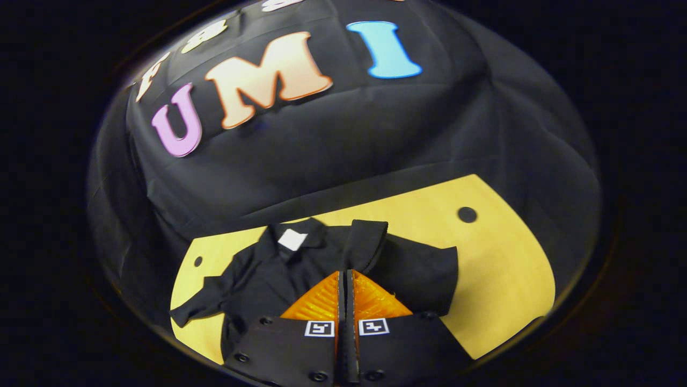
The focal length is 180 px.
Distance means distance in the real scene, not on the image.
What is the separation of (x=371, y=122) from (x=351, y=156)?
0.143m

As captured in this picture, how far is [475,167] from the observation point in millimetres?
609

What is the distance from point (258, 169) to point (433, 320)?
63.2 centimetres

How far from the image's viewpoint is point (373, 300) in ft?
0.315

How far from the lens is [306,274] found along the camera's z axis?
336 millimetres

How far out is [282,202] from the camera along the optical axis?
2.175ft

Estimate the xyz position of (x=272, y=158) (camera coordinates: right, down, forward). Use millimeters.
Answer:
(-215, -195, 532)

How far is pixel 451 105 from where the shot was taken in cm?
41.3

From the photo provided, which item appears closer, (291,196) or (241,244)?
(241,244)

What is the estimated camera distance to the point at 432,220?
1.203ft

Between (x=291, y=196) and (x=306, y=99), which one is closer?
(x=306, y=99)

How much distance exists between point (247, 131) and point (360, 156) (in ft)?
1.253

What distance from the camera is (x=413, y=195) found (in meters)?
0.449

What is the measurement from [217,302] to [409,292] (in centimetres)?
43.7

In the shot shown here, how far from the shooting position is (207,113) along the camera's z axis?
1.211 ft

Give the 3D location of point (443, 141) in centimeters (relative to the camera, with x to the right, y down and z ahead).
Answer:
(38.4, -28.7, 52.3)

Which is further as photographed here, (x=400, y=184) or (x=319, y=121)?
(x=400, y=184)

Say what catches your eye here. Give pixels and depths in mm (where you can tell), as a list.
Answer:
- garment (279, 274): 354 mm
- pale yellow wood-grain bench (499, 269)
- small white fabric-looking label (292, 239): 430 mm
- small square black-and-white marker (319, 328): 63 mm
